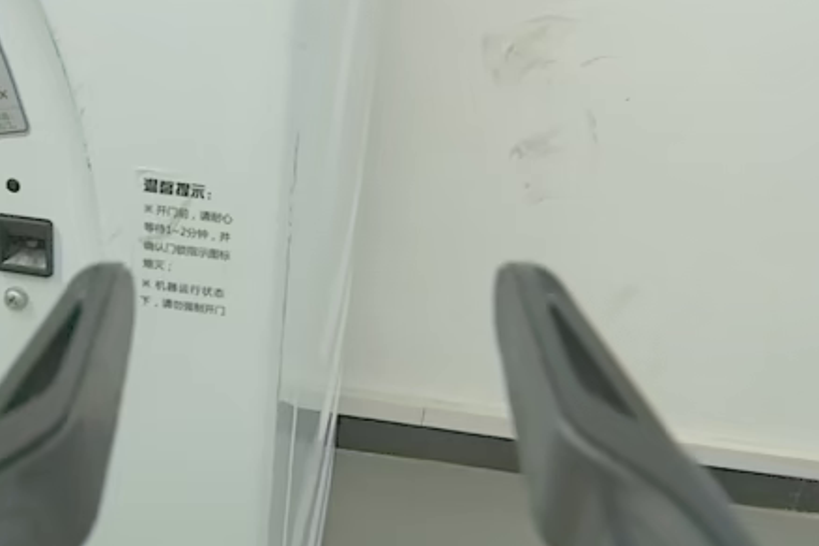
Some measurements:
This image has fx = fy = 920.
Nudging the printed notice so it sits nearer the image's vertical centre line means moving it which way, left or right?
right
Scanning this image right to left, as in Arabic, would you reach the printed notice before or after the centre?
after
